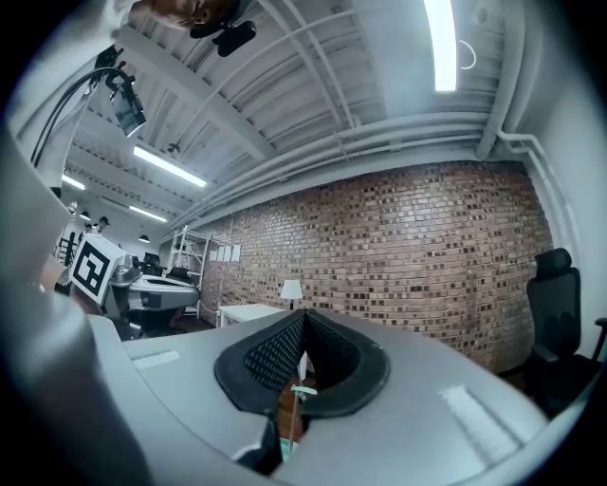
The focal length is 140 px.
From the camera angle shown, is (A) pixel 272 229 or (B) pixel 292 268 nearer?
(B) pixel 292 268

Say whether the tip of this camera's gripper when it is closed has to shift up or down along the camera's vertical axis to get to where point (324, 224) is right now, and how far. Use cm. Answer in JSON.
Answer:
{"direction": "up", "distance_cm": 25.9}

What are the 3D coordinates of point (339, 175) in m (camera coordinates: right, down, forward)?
(0.437, -0.881, 1.771)

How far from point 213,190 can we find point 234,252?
5.763 feet

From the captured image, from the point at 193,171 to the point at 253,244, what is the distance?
6.809 feet

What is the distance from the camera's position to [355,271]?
1.38m

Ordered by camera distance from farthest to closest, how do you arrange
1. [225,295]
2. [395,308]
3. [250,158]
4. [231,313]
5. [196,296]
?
[225,295] > [250,158] > [231,313] > [395,308] > [196,296]

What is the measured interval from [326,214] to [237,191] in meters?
1.65

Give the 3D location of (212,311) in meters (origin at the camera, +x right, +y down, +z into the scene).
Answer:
(-1.799, 1.355, 2.331)

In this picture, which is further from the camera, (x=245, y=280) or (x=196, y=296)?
(x=245, y=280)

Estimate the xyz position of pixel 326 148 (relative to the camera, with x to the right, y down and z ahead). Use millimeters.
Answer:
(284, -1277, 1753)

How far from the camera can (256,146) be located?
1655 mm

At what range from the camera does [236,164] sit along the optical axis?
2215 mm

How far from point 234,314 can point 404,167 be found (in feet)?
7.93

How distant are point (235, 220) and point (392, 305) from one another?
2.83 m

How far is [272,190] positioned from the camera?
7.648ft

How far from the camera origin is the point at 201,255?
9.387ft

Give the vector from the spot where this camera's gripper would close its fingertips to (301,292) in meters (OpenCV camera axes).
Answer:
(-0.040, 0.448, 1.253)

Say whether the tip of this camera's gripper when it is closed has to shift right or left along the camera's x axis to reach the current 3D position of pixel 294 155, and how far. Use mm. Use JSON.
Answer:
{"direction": "left", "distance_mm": 132}

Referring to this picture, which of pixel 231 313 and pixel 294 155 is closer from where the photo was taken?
pixel 231 313

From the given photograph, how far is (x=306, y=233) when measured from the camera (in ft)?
5.83

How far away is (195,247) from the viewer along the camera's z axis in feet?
10.56

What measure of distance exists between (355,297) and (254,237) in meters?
1.71

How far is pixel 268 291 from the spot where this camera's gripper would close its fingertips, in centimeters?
188.6

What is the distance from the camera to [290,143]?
6.149ft

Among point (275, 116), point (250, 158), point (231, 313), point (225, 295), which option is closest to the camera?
point (231, 313)

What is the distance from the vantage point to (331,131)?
1617 millimetres
